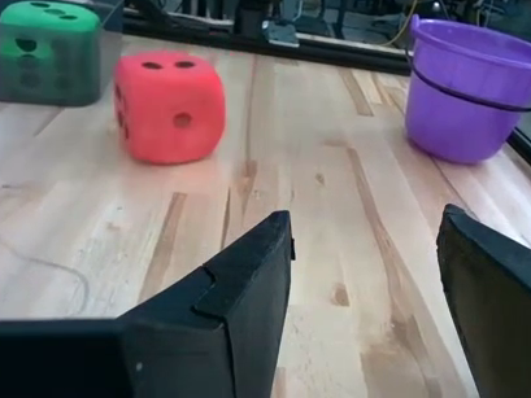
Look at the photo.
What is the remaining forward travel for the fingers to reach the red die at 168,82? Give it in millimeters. 249 mm.
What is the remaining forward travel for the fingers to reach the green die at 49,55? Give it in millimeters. 315 mm.
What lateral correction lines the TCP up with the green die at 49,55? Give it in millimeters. 280 mm to the left.
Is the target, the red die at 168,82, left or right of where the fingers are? Left.
